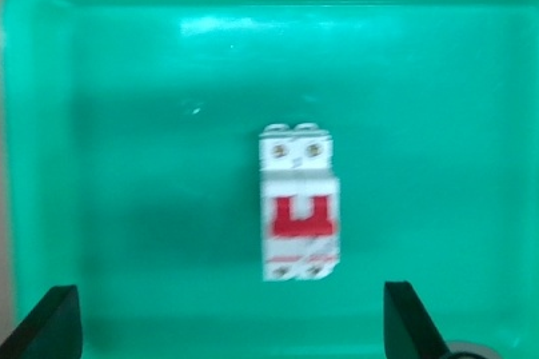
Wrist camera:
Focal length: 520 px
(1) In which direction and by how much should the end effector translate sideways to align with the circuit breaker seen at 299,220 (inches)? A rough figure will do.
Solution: Close to 1 inch right.
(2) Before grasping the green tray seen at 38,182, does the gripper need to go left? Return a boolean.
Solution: true
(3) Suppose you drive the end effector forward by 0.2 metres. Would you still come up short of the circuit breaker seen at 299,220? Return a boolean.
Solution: false
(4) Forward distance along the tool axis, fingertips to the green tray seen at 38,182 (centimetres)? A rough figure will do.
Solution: 13 centimetres in the pointing direction.
